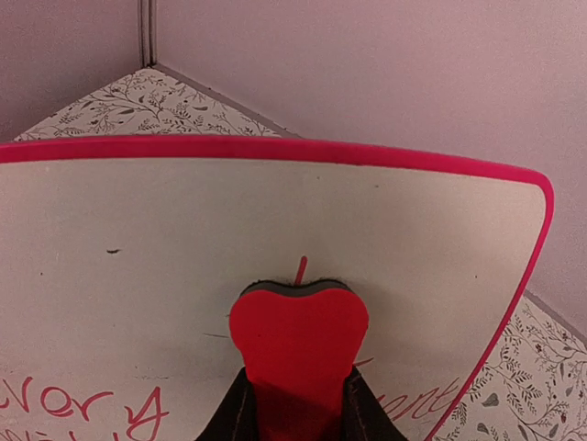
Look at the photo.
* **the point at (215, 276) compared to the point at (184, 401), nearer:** The point at (215, 276).
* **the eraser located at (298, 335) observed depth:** 0.080 m.
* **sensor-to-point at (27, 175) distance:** 0.067 m.
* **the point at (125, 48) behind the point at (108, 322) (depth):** 0.456 m.
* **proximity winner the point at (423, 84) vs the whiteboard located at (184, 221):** The whiteboard located at (184, 221).
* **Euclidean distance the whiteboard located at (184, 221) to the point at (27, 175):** 0.052 m.
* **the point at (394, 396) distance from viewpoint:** 0.139 m.
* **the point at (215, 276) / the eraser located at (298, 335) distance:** 0.031 m.
